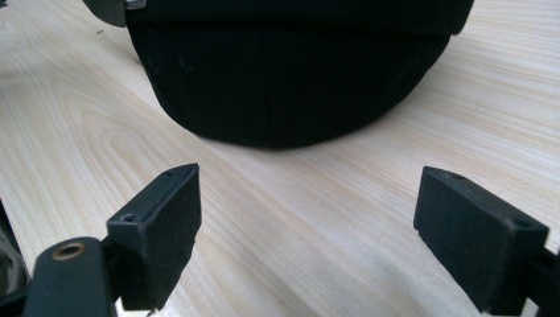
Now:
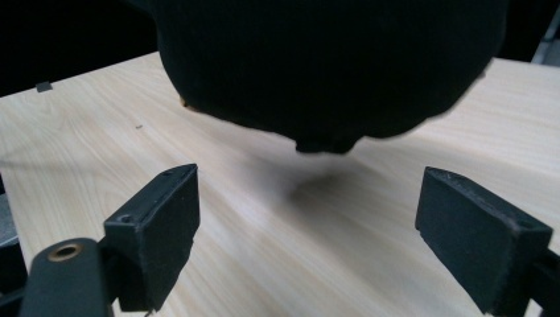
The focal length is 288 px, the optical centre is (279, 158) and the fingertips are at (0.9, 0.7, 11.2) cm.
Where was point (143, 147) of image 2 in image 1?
[105, 48]
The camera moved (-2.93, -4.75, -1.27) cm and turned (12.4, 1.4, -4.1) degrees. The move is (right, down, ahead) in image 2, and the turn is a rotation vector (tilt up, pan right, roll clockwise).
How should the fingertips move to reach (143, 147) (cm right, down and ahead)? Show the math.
Match in image 1: (105, 48)
Lens distortion: small
Corrected for the turn = (105, 48) rotated by (-12.4, -1.4, 4.1) degrees = (112, 102)
Shift in y = 102 - 147 = -45 px
Pixels from centre = 102 - 158 = -56 px
Depth = (focal length * move down - pixels from centre * move ahead) / shift = (288 * (-4.75) - (-56) * (-1.27)) / (-45) = (-1368 - 71.12) / (-45) = -1439.12 / (-45) = 32.0 cm
Right of the camera = (x - centre x) * depth / focal length = (143 - 279) * 32.0 / 288 = -15.1 cm
Down from the camera = (y - centre y) * depth / focal length = (147 - 158) * 32.0 / 288 = -1.2 cm
Offset = (right, down, depth) - fingertips = (-15.1, -1.2, 32.0) - (0.9, 0.7, 11.2) = (-16.0, -1.9, 20.8) cm
Would closing now pinch that exact spot? no
